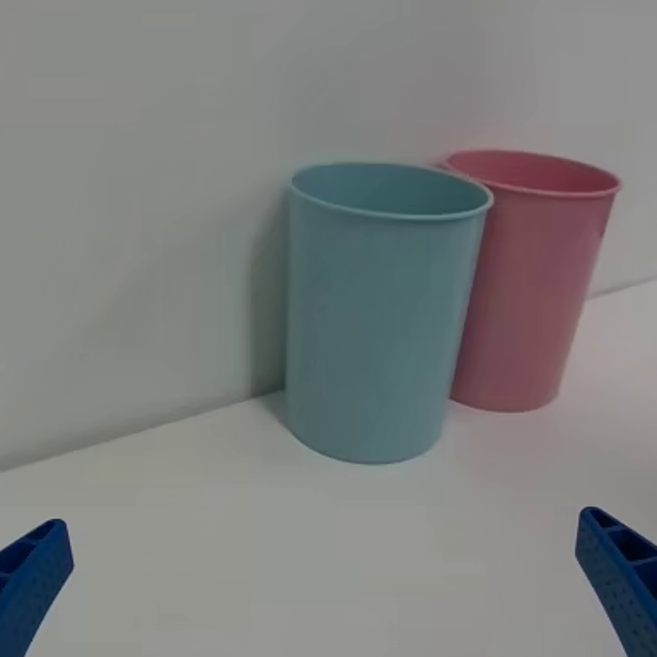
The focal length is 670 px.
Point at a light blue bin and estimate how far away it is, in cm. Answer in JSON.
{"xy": [379, 285], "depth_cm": 49.5}
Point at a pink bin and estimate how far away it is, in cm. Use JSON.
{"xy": [545, 232], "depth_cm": 57.1}
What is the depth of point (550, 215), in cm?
56.2
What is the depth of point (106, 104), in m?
0.470
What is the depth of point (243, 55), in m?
0.510
